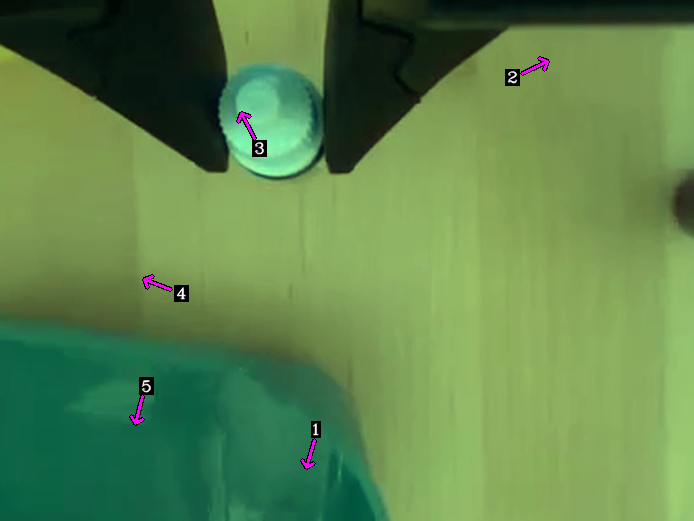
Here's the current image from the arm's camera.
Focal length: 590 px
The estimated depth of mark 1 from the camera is 6.5 in.
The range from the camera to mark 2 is 6.0 in.
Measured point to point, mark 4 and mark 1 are 2.7 in apart.
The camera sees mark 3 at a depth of 3.4 in.
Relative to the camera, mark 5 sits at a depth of 6.6 in.
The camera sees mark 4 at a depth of 6.5 in.
